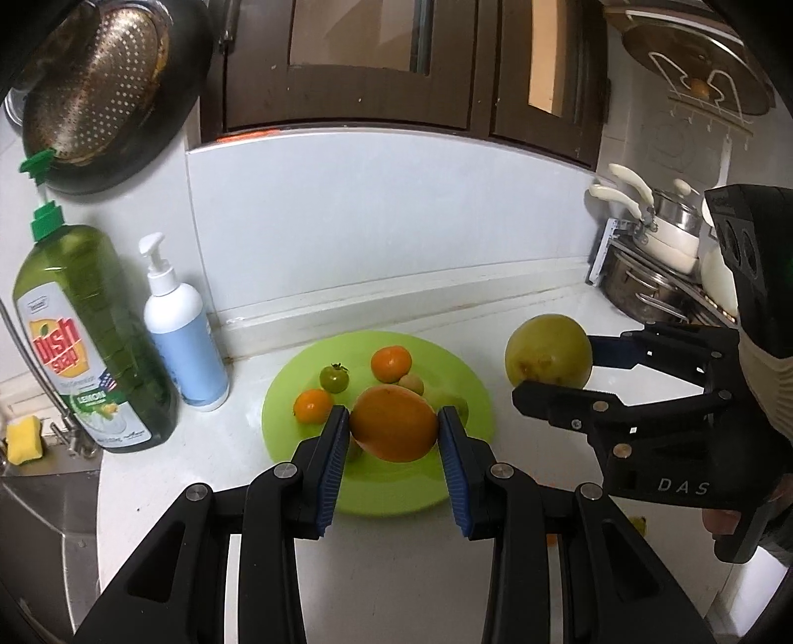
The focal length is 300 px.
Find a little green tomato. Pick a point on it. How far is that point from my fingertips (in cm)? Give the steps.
Where the fingertips would meet: pixel (392, 415), depth ~ 13.1 cm
Little green tomato: pixel (334, 378), depth ~ 29.8 cm
Forward = object depth - fingertip depth = 29.8 - 13.1 = 16.7 cm
Right of the fingertips ~ -5.8 cm
Down from the fingertips ~ 0.7 cm
Total distance = sqrt(forward**2 + right**2 + down**2) = sqrt(16.7**2 + (-5.8)**2 + 0.7**2) = 17.7 cm
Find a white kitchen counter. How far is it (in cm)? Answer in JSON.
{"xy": [397, 570], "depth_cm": 17.7}
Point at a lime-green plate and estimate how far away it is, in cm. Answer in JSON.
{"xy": [465, 376], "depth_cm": 32.2}
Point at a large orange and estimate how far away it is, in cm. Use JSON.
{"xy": [393, 424], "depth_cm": 10.9}
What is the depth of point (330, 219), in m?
0.316
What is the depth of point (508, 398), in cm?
32.4
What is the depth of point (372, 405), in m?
0.113
